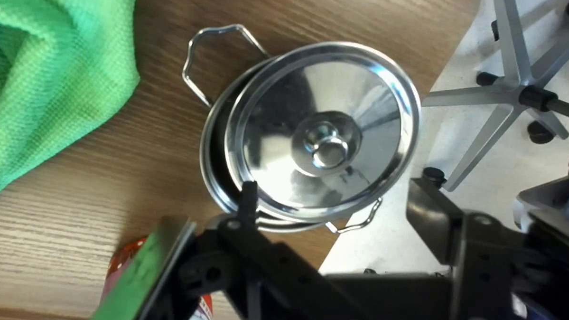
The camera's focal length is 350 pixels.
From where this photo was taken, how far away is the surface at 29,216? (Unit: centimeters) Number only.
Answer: 19.4
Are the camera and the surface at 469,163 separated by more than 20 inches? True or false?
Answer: true
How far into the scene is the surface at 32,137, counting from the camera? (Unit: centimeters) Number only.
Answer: 15.7
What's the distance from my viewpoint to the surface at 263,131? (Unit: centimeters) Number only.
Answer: 18.0
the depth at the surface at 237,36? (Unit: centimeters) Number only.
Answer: 18.0
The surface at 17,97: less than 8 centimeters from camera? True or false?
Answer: false
